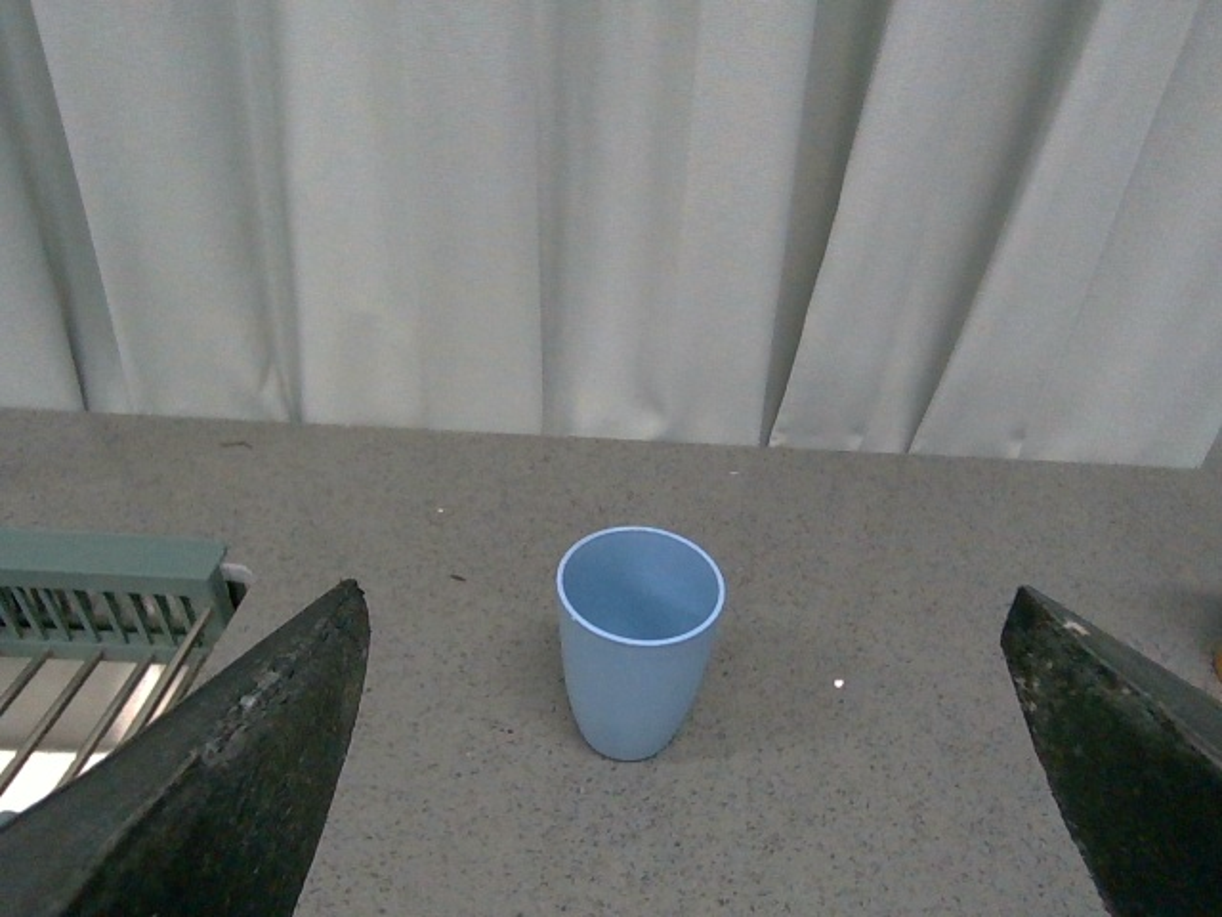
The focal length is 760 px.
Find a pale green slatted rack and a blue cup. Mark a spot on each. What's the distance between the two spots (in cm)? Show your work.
Pale green slatted rack: pixel (142, 600), depth ≈ 49.6 cm
Blue cup: pixel (642, 593), depth ≈ 41.1 cm
Offset across the image ≈ 32.5 cm
Depth offset = 49.6 − 41.1 = 8.5 cm
Total distance = √(offset across the image² + depth offset²) = √(32.5² + 8.5²) = 33.6 cm
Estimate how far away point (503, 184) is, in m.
0.554
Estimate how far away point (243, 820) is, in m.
0.072
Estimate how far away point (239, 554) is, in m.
0.522
